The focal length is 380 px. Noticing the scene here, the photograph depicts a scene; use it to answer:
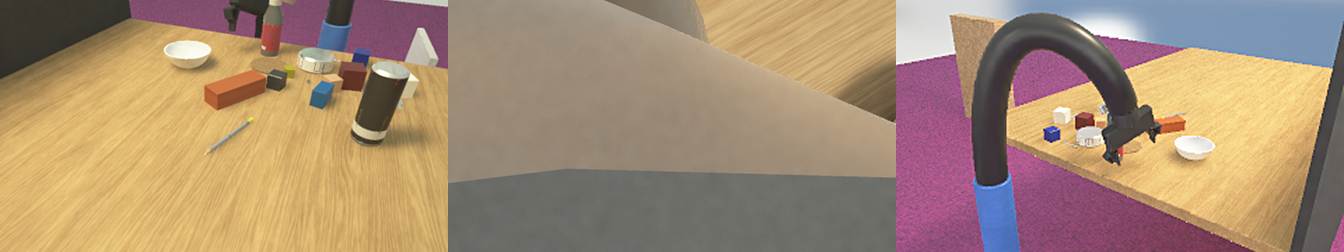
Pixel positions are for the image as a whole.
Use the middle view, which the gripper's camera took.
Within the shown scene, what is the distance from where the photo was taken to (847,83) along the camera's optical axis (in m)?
0.192

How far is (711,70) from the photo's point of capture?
0.004 metres

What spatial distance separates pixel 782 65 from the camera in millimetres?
173

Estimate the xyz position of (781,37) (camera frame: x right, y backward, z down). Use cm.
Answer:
(4.9, -16.7, -3.9)

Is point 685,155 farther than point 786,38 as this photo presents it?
No

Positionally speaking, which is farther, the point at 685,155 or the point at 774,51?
the point at 774,51

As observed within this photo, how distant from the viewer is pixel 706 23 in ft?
0.499

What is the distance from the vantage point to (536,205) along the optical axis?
0.1 centimetres

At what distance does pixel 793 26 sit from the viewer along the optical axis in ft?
0.549

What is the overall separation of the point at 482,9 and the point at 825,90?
200 mm

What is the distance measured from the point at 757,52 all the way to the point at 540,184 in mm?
172

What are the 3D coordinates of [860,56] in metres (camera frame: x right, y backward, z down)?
(0.094, -0.188, -0.035)

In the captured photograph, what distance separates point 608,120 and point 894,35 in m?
0.226

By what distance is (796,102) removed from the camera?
0.010 feet

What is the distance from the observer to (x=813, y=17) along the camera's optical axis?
169mm

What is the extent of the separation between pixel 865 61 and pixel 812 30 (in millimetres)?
41
